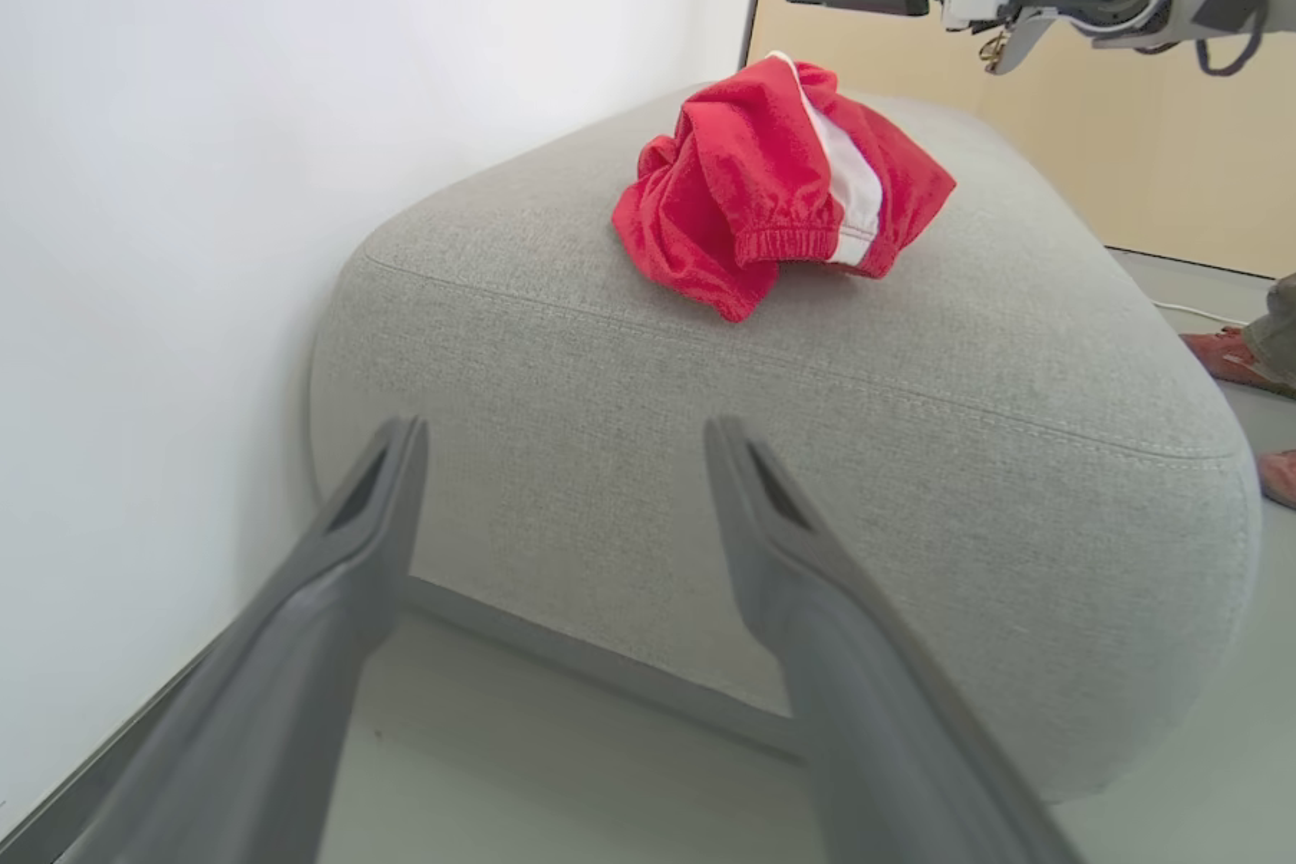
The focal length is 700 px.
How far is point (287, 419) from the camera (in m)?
0.522
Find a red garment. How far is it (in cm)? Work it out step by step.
Location: (788, 180)
Edges: (692, 297), (855, 103)
Span in the image = sqrt((855 - 692)**2 + (297 - 103)**2) = 253 px
True span ~ 13.1 cm
Depth = focal length * true span / span in the image = 700 * 13.1 / 253 = 36.2 cm
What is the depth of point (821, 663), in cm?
7.3
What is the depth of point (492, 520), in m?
0.433
